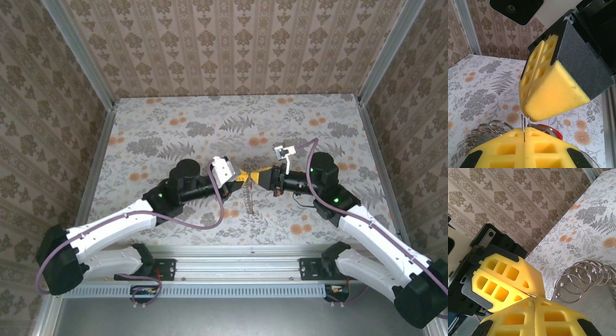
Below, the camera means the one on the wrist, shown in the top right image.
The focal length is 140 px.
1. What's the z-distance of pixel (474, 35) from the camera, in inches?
roughly 30.2 in
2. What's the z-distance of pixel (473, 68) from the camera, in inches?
roughly 25.9 in
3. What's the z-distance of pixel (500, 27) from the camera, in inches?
roughly 27.4 in
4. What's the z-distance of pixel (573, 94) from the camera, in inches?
roughly 3.4 in
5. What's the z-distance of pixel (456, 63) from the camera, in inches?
roughly 28.2 in
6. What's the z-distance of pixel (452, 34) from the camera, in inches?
roughly 26.2 in
